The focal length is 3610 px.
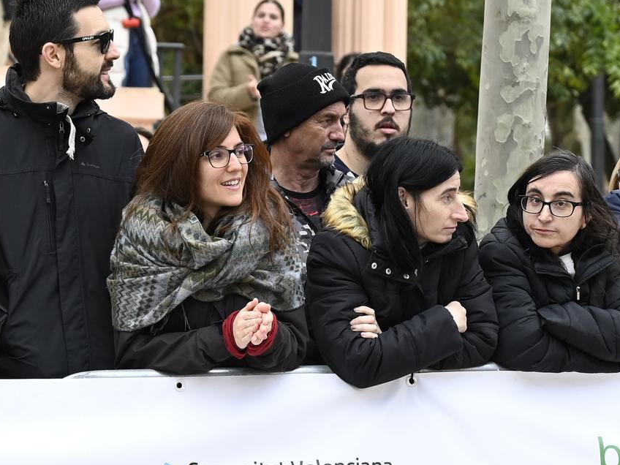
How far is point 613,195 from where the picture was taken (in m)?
13.7

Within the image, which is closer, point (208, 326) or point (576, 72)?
point (208, 326)

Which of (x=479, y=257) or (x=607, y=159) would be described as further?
(x=607, y=159)

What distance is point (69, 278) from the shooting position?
11.3 metres

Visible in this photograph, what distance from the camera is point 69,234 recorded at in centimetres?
1138

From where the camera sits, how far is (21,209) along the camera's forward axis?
1137 cm

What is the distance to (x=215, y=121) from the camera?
1097 cm

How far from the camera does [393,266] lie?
36.7 ft

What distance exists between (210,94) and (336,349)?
30.2ft

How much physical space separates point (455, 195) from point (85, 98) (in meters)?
1.34

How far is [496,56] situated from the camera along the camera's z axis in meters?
16.6

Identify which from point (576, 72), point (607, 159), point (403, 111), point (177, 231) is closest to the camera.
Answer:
point (177, 231)

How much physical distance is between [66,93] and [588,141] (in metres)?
67.3

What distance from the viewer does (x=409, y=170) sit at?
11180 millimetres

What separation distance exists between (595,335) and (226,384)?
4.15 feet

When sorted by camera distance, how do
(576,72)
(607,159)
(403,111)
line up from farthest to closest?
(607,159)
(576,72)
(403,111)

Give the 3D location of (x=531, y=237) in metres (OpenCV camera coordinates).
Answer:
(0.73, 0.02, 11.91)

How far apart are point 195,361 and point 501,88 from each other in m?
6.22

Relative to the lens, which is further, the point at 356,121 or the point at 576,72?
the point at 576,72

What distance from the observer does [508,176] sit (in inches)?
657

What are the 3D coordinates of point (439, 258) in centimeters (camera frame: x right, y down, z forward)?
(41, 8, 1133)

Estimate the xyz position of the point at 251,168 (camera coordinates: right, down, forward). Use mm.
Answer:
(-179, -197, 11110)

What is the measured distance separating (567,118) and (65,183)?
5687cm
